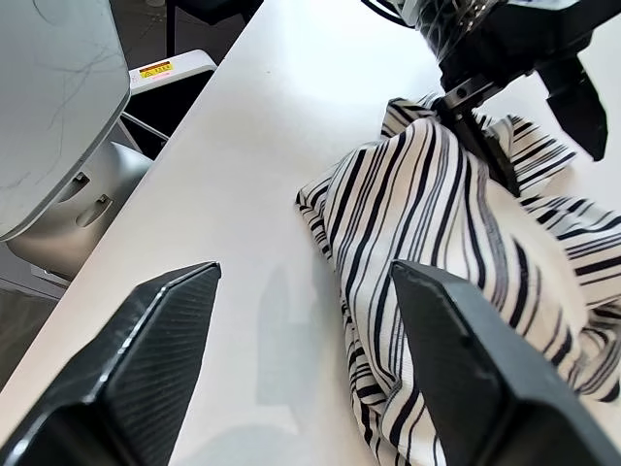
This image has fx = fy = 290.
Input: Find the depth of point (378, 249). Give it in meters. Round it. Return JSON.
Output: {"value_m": 0.18}
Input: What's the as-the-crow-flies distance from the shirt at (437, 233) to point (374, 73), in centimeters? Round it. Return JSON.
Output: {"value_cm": 25}
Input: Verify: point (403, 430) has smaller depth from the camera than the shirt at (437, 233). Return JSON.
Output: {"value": true}
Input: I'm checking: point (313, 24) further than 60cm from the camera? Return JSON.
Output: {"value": false}
